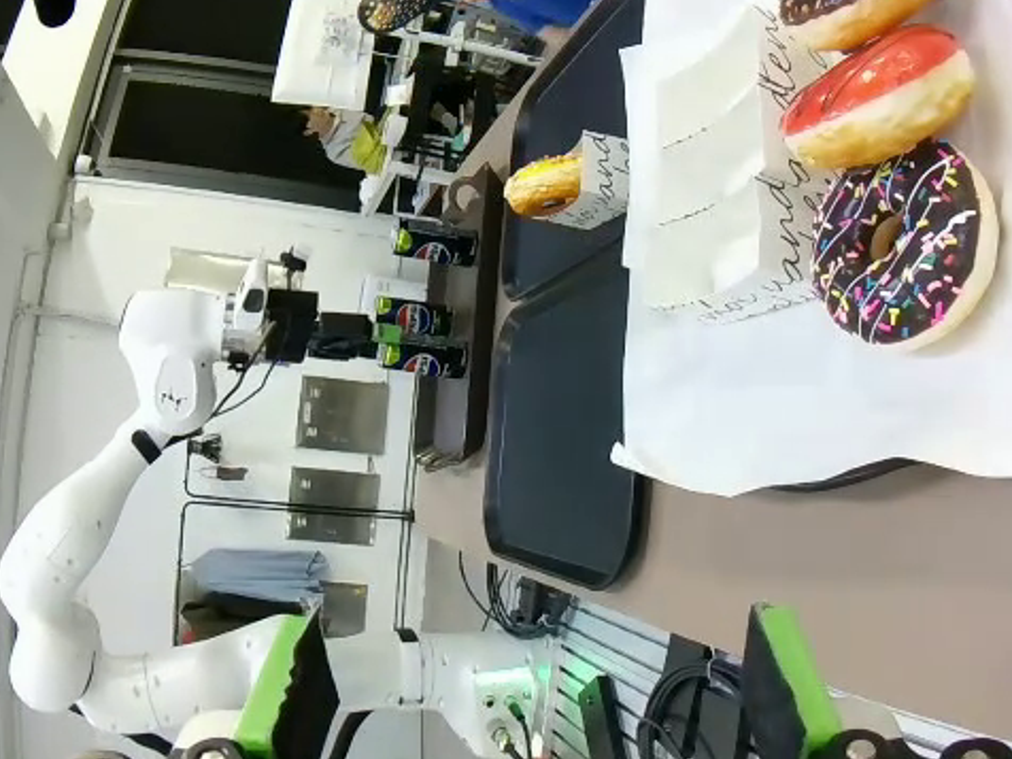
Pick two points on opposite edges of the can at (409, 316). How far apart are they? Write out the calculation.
Real size ≈ 11.1 cm
Edges: (375, 311), (451, 323)
Size in pixels = √((451 − 375)² + (323 − 311)²) = 77 px
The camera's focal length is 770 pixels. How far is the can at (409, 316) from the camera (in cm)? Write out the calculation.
Depth = focal length × real size ÷ size in pixels = 770 × 11.1 ÷ 77 = 111.0 cm
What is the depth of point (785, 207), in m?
0.344
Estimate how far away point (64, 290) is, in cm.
367.5
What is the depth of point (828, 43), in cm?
29.6
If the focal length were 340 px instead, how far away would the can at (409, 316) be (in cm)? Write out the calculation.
Depth = focal length × real size ÷ size in pixels = 340 × 11.1 ÷ 77 = 49.0 cm
